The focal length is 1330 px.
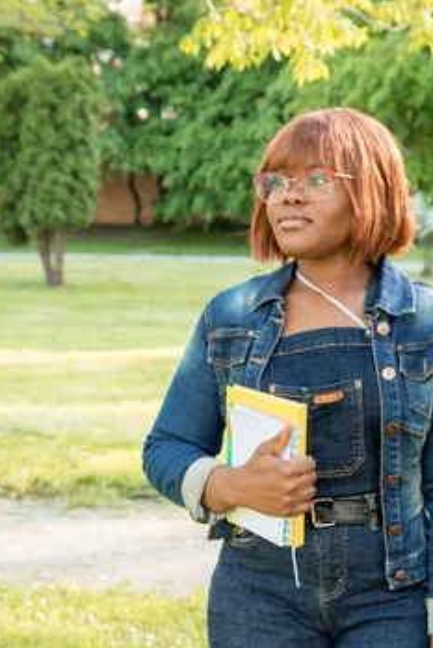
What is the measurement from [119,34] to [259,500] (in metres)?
43.7

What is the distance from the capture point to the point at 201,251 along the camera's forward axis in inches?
1546

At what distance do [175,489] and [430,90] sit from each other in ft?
64.6

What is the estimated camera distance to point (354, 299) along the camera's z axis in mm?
2365

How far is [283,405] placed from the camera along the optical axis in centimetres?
213

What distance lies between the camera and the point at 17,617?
5396 mm

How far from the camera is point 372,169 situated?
2353 millimetres

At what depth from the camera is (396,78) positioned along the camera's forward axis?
69.5 feet

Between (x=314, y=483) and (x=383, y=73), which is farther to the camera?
(x=383, y=73)

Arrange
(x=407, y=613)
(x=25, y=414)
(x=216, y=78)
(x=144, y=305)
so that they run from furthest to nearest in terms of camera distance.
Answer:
(x=216, y=78)
(x=144, y=305)
(x=25, y=414)
(x=407, y=613)

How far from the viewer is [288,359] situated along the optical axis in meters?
2.32

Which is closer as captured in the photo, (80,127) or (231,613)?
(231,613)

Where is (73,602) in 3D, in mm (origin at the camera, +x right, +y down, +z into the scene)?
(-590, 1150, 5584)

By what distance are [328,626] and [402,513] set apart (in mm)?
228

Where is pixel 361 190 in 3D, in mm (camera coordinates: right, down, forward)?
(256, -236, 2336)

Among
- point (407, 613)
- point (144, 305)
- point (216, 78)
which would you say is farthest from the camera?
point (216, 78)

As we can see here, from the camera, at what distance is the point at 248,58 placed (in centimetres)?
837

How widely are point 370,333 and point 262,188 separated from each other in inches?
13.4

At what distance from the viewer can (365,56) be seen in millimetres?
21852

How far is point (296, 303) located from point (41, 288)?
72.5 feet

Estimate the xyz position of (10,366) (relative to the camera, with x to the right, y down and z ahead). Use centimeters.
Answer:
(-210, 43, 1364)

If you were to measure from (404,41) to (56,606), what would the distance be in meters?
16.5

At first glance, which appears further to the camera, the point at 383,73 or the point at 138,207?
the point at 138,207
